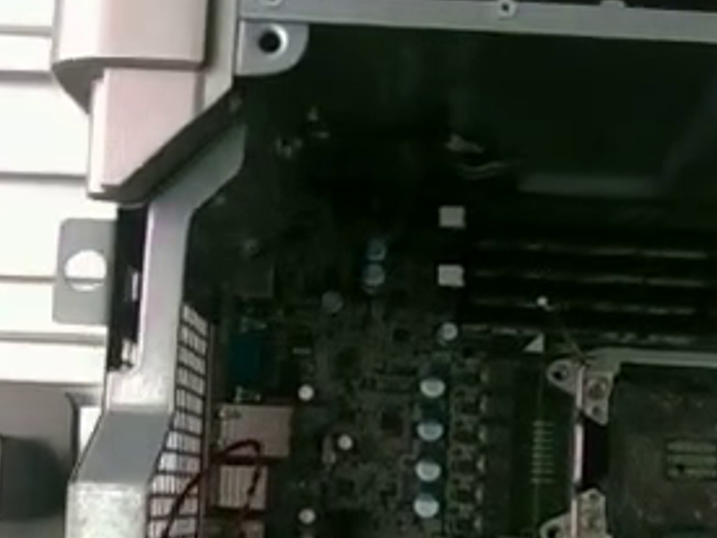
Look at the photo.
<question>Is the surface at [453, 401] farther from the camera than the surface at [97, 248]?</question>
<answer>yes</answer>
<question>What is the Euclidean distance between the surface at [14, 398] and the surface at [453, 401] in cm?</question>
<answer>about 16 cm</answer>
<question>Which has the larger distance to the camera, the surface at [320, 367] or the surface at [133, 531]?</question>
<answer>the surface at [320, 367]</answer>
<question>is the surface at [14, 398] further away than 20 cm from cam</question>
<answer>yes</answer>
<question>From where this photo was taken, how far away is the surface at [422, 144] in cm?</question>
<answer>about 33 cm</answer>
